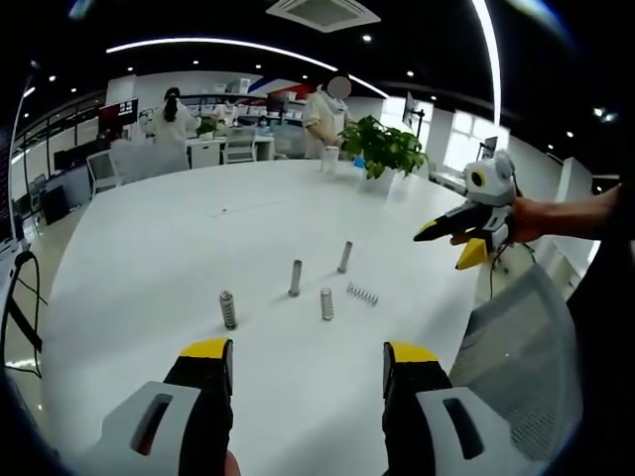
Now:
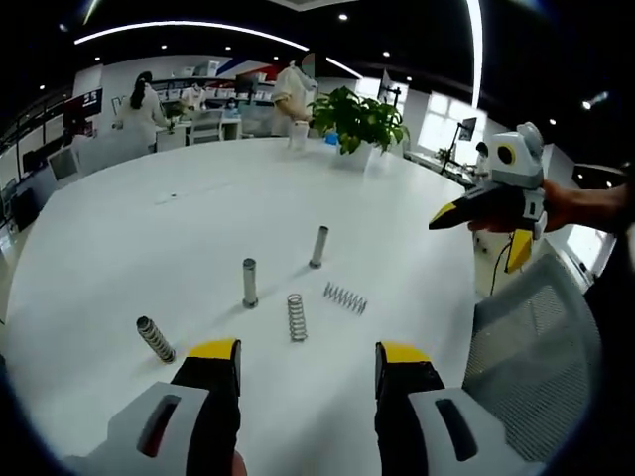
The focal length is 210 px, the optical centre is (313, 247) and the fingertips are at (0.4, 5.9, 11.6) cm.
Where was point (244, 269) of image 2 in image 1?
[293, 267]
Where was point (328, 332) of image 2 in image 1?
[349, 316]
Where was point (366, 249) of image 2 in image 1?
[383, 260]
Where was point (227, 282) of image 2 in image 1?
[274, 278]
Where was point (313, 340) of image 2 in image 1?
[337, 320]
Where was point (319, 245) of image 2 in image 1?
[345, 256]
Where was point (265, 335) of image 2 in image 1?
[303, 315]
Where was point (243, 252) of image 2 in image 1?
[287, 258]
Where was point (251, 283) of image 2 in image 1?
[297, 278]
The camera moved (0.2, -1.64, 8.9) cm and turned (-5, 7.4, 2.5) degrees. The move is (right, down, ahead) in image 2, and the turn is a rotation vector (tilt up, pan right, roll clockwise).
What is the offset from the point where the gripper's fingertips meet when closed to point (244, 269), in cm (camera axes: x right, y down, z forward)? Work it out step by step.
Same point in image 1: (293, 267)
Lens distortion: too large to triangulate
Depth ≈ 17.8 cm
Right of the camera ≈ -6.0 cm
Down from the camera ≈ 2.0 cm
Offset = (right, down, depth) − fingertips = (-6.0, 2.0, 17.8) − (0.4, 5.9, 11.6) = (-6.4, -3.9, 6.2) cm
Between the fingers? no
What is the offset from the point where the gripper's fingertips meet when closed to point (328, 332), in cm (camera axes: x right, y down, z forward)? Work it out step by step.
Same point in image 1: (349, 316)
Lens distortion: small
With the camera's turn undone = (349, 316) rotated by (5, -7.4, -2.5) degrees = (323, 294)
Parallax in y = 294 − 332 = -38 px
Pixels from centre = 294 − 247 = 47 px
Depth = (focal length × move down − pixels from centre × move ahead) ÷ parallax = (210 × (-1.64) − 47 × 8.9) ÷ (-38) = (-344.4 − 418.3) ÷ (-38) = -762.7 ÷ (-38) = 20.1 cm
Right of the camera ≈ 1.6 cm
Down from the camera ≈ 8.7 cm
Offset = (right, down, depth) − fingertips = (1.6, 8.7, 20.1) − (0.4, 5.9, 11.6) = (1.2, 2.8, 8.5) cm
Between the fingers? no
